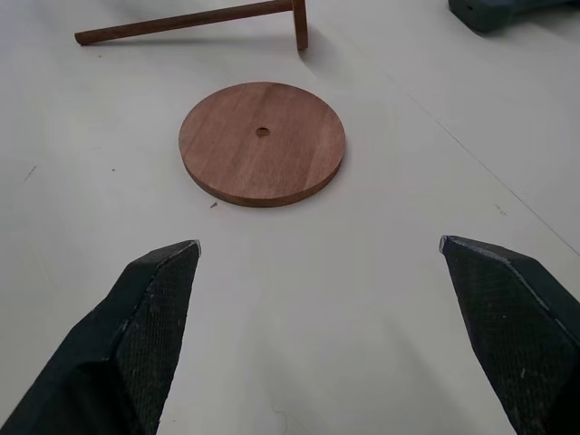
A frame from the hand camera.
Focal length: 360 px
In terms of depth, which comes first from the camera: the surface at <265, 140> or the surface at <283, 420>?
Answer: the surface at <283, 420>
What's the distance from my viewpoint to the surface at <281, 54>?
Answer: 0.380 metres
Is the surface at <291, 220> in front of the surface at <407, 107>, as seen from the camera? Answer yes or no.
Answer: yes
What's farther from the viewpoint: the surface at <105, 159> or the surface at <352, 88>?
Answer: the surface at <352, 88>
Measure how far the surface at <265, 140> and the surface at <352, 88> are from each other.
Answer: 0.120 metres
